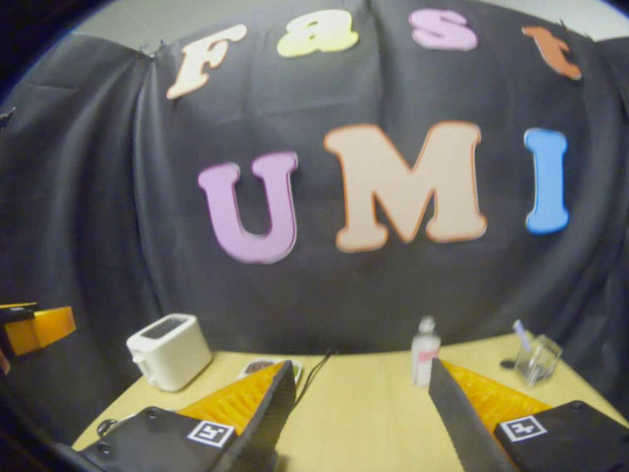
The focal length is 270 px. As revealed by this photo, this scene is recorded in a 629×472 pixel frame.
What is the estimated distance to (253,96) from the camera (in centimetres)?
61.4

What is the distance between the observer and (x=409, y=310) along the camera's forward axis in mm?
640

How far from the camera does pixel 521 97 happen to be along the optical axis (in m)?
0.47

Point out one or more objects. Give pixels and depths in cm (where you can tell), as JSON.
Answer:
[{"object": "white toaster", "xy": [170, 350], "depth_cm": 52.1}, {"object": "black cable", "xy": [318, 367]}, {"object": "wooden table", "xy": [367, 447], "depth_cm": 32.2}, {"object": "clear holder", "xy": [536, 358]}, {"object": "small bottle", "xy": [424, 350], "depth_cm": 46.6}]

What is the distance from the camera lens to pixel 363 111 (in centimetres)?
56.8

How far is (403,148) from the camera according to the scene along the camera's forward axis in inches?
22.39

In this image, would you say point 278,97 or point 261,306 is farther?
point 261,306

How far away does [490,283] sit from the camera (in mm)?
583

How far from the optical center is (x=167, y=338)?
1.720ft

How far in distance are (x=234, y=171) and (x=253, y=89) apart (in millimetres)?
262

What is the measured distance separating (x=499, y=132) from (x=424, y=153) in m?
0.22

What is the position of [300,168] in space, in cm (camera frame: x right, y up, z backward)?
(-3.7, 18.0, -61.9)

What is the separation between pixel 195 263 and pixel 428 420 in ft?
2.42

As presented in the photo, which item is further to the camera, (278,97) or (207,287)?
(207,287)

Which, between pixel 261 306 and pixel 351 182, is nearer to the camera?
pixel 351 182

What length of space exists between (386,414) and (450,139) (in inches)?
27.88

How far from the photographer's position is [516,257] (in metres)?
0.55

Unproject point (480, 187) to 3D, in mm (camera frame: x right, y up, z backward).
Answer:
(392, 142, -546)
